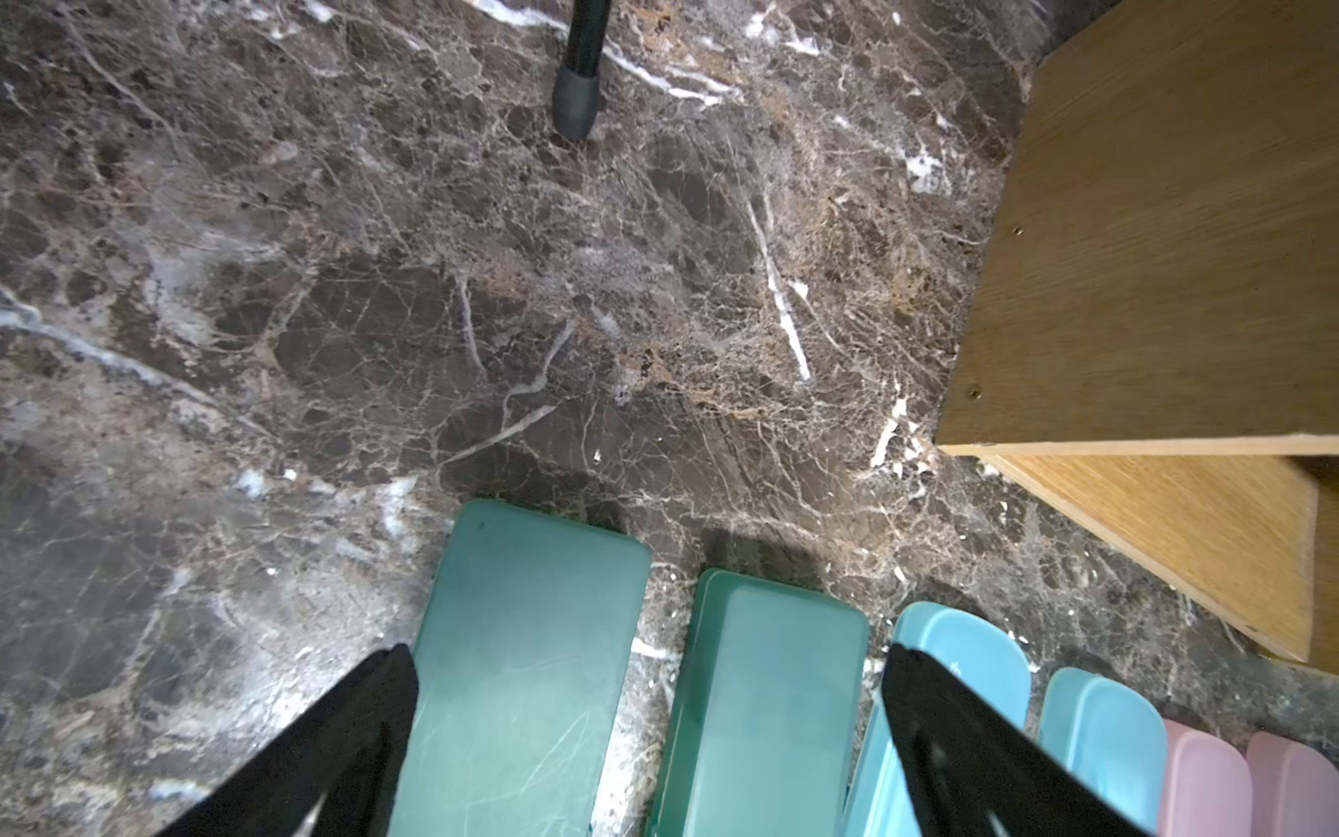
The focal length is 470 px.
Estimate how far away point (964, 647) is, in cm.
21.8
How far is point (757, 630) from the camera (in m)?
0.179
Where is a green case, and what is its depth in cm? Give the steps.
Location: (755, 765)
Opposite edges: (674, 701), (852, 739)
Apparent span = sqrt((852 - 674)^2 + (739 - 701)^2) = 182 px
Real span: about 7.2 cm
Depth = focal length * real span / apparent span = 470 * 7.2 / 182 = 18.6 cm
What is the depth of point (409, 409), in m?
0.172
